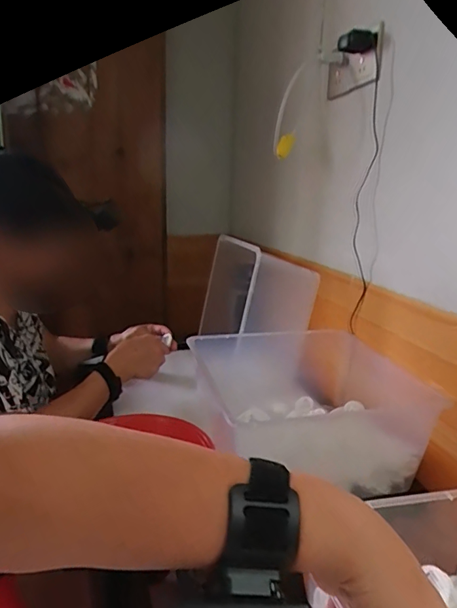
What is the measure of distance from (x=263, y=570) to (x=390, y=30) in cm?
76.0

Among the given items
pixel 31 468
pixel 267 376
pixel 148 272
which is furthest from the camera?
pixel 148 272

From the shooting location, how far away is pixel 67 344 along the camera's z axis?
3.354 ft

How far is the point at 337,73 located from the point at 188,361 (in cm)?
69.5

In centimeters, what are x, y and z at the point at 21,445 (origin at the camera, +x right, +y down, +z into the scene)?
(-10.2, 6.9, 22.5)

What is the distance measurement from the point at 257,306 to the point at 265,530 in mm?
597

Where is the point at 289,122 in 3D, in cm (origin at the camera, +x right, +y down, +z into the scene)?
(12.8, -38.1, 96.1)

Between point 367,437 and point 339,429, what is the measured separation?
39 mm

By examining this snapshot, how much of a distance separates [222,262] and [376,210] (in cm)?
39.4

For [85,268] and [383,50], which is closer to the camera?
[383,50]

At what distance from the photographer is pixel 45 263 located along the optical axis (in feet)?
2.986

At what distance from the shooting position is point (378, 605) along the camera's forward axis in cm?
22.4

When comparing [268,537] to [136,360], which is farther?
[136,360]

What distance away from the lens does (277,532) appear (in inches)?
8.86

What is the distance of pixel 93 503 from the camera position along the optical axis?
0.228m

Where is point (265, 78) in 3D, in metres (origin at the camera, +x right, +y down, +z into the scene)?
(0.107, -0.652, 1.326)

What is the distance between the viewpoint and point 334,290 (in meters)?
0.930

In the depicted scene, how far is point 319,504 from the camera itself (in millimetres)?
234

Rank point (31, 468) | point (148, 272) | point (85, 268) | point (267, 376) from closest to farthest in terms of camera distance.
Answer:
point (31, 468) < point (267, 376) < point (85, 268) < point (148, 272)

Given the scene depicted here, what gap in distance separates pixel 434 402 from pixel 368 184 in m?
0.361

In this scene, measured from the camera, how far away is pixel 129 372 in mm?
814

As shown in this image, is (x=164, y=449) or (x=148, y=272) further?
(x=148, y=272)

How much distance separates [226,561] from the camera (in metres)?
0.226
